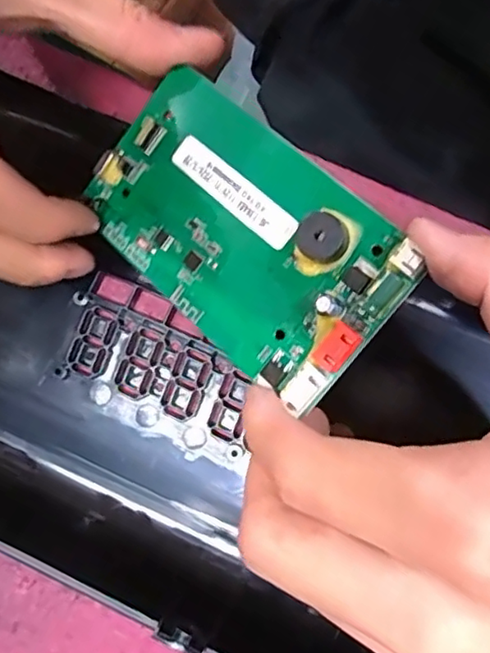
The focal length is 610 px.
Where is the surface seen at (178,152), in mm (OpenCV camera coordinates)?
(-21, -55, 196)

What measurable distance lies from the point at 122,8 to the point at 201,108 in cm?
3.8

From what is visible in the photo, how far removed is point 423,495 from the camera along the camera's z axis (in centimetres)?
11.1

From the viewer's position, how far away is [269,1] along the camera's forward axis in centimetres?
40.0

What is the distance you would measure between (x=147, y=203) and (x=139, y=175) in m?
0.010

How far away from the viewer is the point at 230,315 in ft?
0.606

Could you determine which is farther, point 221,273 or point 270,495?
point 221,273

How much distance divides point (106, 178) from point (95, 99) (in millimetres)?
63

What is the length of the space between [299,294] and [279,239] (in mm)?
17

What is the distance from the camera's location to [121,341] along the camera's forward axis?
231 mm

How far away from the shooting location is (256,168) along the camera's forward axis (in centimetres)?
18.6

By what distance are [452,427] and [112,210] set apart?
0.685 feet

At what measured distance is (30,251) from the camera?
0.639ft

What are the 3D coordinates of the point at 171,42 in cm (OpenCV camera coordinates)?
(-2.3, -8.9, 19.4)

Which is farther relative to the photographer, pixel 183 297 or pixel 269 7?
pixel 269 7

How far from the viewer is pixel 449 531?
0.345 ft

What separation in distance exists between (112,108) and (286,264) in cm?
11.8

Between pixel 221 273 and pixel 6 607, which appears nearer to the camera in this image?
pixel 221 273

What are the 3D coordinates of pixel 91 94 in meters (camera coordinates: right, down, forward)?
(-0.061, -0.093, 0.250)

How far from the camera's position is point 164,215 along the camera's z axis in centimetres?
19.6

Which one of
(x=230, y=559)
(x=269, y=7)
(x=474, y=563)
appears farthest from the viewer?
(x=269, y=7)

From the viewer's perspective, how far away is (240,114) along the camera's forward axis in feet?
0.627

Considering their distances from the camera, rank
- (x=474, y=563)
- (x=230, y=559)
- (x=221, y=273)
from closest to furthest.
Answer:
1. (x=474, y=563)
2. (x=221, y=273)
3. (x=230, y=559)
